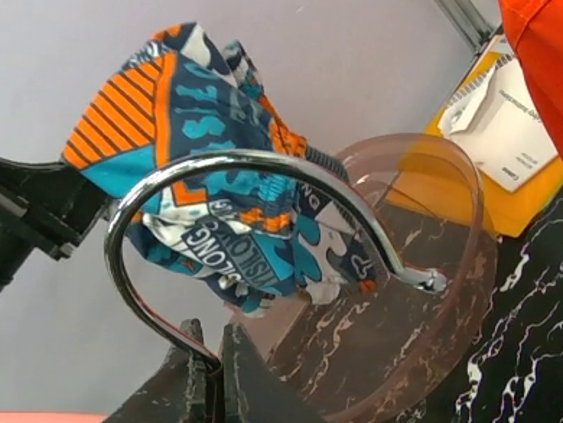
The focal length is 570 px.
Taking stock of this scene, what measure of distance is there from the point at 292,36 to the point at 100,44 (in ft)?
0.946

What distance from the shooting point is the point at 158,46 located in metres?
0.421

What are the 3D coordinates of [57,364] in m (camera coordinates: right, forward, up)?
(-0.329, 0.788, -0.224)

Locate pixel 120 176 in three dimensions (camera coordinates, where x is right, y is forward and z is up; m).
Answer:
(-0.118, 0.408, 0.025)

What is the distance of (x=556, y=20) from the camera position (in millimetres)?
322

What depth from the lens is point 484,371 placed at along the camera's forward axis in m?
0.641

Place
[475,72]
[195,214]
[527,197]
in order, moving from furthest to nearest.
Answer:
[475,72] → [527,197] → [195,214]

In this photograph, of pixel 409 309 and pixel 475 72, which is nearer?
pixel 409 309

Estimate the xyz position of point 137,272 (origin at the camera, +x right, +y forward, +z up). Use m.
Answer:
(-0.214, 0.823, -0.090)

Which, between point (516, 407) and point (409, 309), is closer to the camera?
point (516, 407)

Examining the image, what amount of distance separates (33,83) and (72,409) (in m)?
0.478

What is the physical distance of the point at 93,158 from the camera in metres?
0.408

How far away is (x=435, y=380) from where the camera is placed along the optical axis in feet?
2.066

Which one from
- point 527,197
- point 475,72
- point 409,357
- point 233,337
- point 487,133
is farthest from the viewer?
point 475,72

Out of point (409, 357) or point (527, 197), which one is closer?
point (409, 357)

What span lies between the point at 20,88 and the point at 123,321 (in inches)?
14.10

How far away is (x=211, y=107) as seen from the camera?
40.4cm

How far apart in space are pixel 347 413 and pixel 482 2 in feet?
2.364

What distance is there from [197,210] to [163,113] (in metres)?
0.072

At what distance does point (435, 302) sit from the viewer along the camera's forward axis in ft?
2.431

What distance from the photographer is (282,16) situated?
0.856 meters

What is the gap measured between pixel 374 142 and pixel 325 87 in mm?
134

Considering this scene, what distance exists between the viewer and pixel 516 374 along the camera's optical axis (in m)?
0.616
